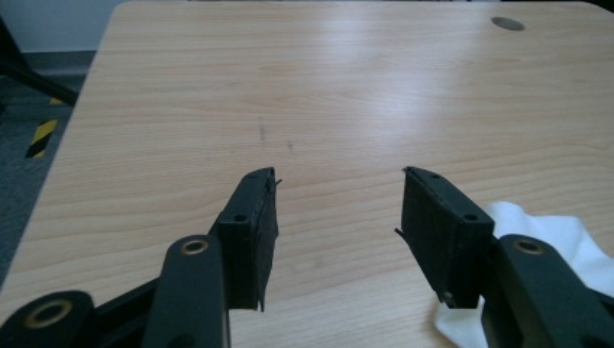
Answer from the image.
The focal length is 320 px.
What is the depth value of pixel x=423, y=126? I need it in cm.
28.4 centimeters
How far would I have to move to get from pixel x=290, y=257 to pixel x=519, y=199 in a straight line? I need it in cm.
17.9 centimeters
Estimate depth: pixel x=485, y=251. I need it in cm.
7.1 centimeters
what is distance between pixel x=485, y=251 and pixel x=446, y=135
I need it in cm.
22.9 centimeters
Find out if pixel x=511, y=13 is farther than 30 centimeters from the camera
(Y/N)
Y
What's the straight distance from pixel x=511, y=13 over to pixel x=2, y=94? I need it in cm.
167.6 centimeters
i need the depth for pixel x=2, y=94
I need it in cm.
121.6 centimeters
